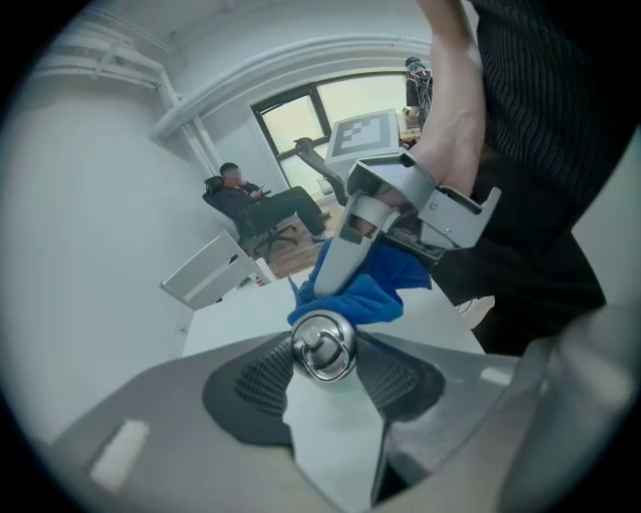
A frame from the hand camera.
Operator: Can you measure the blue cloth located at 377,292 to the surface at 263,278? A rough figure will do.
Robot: 67 centimeters
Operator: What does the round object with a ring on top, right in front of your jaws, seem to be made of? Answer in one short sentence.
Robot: It seems to be made of shiny metal.
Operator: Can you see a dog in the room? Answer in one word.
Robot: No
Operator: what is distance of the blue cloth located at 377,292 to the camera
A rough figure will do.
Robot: 13 centimeters
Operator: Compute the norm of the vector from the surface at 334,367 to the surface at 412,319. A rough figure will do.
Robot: 18 centimeters
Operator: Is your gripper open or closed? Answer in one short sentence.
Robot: It is closed around an object.
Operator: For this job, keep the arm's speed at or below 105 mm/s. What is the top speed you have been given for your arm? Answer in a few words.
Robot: 105 mm/s
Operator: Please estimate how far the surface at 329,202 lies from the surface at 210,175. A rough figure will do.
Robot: 181 centimeters
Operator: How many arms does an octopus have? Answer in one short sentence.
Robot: An octopus has eight arms.
